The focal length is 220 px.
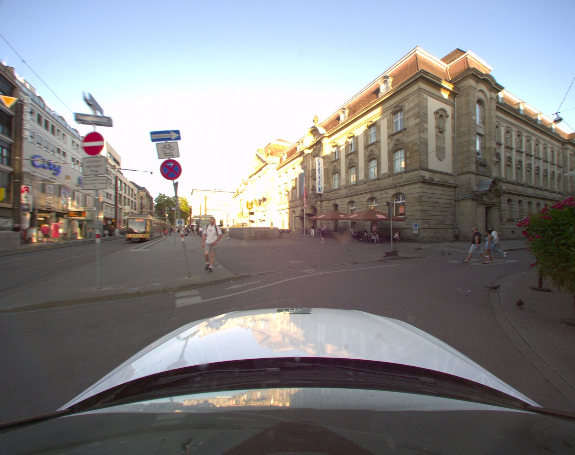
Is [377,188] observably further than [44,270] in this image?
Yes

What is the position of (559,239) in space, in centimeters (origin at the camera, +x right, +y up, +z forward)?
(354, -17, 284)

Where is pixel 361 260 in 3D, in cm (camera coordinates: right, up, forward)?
(337, -164, 1032)

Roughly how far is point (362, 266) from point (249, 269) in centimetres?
450

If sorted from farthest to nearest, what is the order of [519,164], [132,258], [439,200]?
[519,164]
[439,200]
[132,258]

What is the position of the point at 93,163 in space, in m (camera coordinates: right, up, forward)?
(-4.80, 1.50, 5.22)

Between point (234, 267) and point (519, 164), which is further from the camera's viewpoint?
point (519, 164)

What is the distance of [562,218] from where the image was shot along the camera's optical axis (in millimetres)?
2936

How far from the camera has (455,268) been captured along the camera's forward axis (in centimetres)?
844

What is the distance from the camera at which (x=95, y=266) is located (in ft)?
27.4

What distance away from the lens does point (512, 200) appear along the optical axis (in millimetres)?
29431

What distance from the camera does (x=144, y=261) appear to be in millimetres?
9467

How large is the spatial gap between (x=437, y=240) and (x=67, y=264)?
28225 millimetres

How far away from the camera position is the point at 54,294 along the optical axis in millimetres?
4889

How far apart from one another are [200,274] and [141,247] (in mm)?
10468

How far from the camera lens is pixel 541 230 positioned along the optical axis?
3.11 metres

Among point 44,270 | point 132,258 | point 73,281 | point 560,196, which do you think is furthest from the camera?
point 132,258

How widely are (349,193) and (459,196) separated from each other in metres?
12.8

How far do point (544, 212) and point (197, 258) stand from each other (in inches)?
437

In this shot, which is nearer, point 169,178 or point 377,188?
point 169,178

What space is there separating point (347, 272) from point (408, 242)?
16814mm

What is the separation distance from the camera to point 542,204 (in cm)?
327

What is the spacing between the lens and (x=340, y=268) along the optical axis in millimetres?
8155
